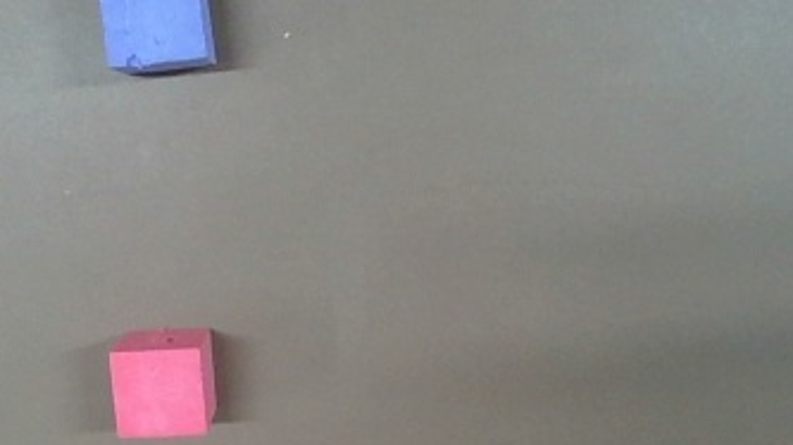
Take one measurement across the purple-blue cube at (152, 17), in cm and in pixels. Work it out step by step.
Physical size ≈ 6.8 cm
Opposite edges: (100, 25), (211, 10)
Size in pixels = sqrt((211 - 100)^2 + (25 - 10)^2) = 112 px
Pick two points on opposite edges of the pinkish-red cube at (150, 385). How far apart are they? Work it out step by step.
Physical size ≈ 6.7 cm
Opposite edges: (112, 388), (214, 381)
Size in pixels = sqrt((214 - 112)^2 + (388 - 381)^2) = 102 px
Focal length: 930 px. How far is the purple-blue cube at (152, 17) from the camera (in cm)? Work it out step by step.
Depth = focal length * physical size / size in pixels = 930 * 6.8 / 112 = 56.5 cm
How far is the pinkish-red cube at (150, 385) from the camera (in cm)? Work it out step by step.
Depth = focal length * physical size / size in pixels = 930 * 6.7 / 102 = 61.1 cm
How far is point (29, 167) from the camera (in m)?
0.638
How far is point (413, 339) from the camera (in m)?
0.650
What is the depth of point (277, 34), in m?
0.615
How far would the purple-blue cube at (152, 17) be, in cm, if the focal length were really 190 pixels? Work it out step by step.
Depth = focal length * physical size / size in pixels = 190 * 6.8 / 112 = 11.5 cm
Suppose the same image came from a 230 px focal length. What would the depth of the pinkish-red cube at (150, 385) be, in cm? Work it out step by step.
Depth = focal length * physical size / size in pixels = 230 * 6.7 / 102 = 15.1 cm
